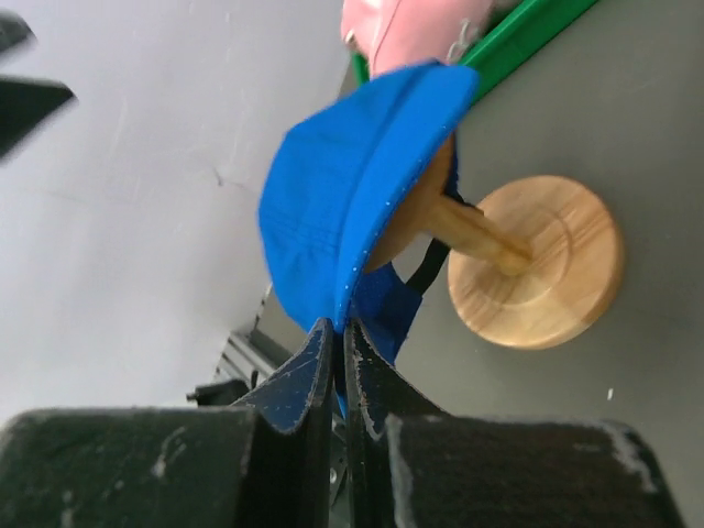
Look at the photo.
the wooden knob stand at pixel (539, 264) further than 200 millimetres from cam Yes.
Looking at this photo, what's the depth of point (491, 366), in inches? 15.4
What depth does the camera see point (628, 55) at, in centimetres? 37.2
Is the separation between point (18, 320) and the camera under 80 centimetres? Yes.
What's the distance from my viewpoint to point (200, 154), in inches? 28.5
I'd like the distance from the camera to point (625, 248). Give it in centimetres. 33.2
